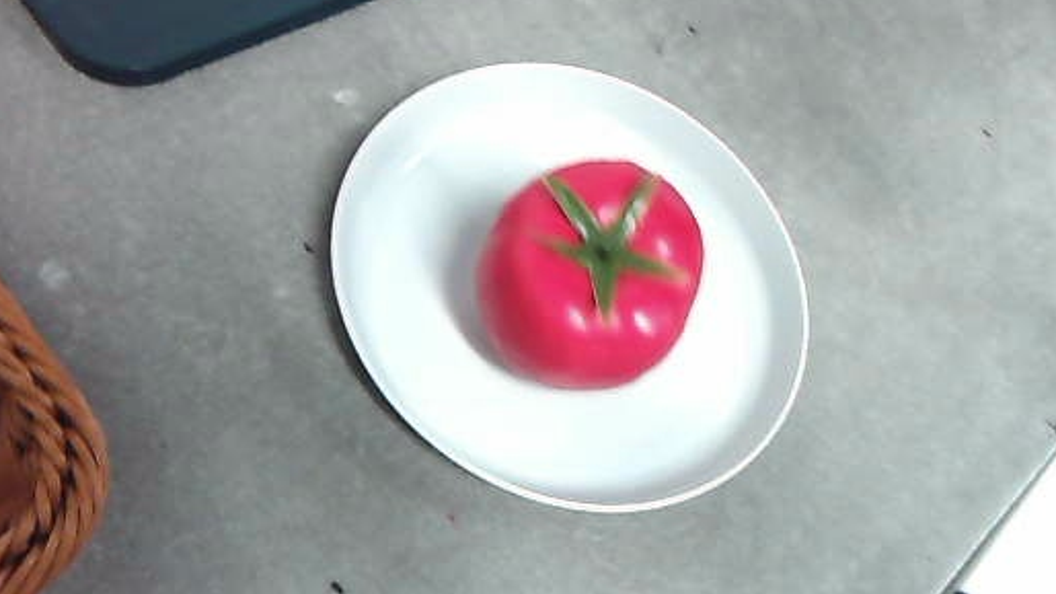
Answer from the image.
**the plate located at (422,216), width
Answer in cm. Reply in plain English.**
Edge to edge, the plate located at (422,216) spans 19.0 cm.

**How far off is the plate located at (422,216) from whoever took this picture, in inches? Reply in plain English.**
The distance between the lens and the plate located at (422,216) is 13.9 in.

